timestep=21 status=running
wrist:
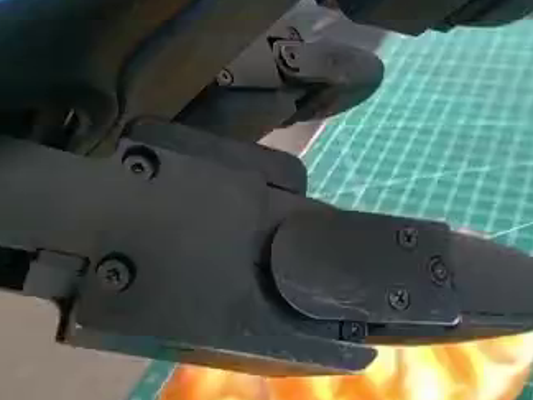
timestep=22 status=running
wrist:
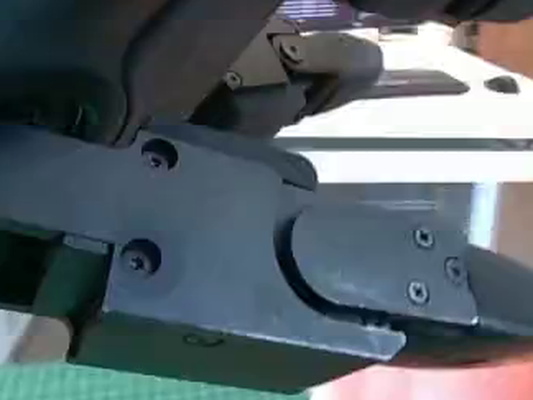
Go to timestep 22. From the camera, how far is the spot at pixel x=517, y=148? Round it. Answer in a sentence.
From the look of it, the spot at pixel x=517, y=148 is 105 cm from the camera.
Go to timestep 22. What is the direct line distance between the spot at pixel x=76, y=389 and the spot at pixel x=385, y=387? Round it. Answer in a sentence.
Taking depth into account, the spot at pixel x=76, y=389 and the spot at pixel x=385, y=387 are 22 cm apart.
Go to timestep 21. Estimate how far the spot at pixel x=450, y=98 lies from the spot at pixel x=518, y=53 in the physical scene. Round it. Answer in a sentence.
The direct distance between the spot at pixel x=518, y=53 and the spot at pixel x=450, y=98 works out to 6 cm.
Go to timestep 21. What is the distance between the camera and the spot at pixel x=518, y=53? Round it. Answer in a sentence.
Relative to the camera, the spot at pixel x=518, y=53 sits at a depth of 35 cm.
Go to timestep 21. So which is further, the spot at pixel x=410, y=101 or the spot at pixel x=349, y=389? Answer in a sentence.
Of the spot at pixel x=410, y=101 and the spot at pixel x=349, y=389, the one with the larger depth is the spot at pixel x=410, y=101.
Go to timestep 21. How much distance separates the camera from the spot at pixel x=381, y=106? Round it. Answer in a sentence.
The spot at pixel x=381, y=106 sits 33 cm from the camera.
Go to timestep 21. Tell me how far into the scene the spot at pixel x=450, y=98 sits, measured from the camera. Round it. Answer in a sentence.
The spot at pixel x=450, y=98 lies at roughly 33 cm from the camera.
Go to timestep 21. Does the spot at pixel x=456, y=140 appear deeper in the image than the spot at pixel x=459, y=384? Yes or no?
yes
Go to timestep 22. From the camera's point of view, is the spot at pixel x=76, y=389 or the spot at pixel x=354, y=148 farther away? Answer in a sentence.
Of the spot at pixel x=354, y=148 and the spot at pixel x=76, y=389, the one with the larger depth is the spot at pixel x=354, y=148.
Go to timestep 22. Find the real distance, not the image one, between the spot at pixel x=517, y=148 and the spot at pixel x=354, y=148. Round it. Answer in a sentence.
From the spot at pixel x=517, y=148 to the spot at pixel x=354, y=148 it is 28 cm.
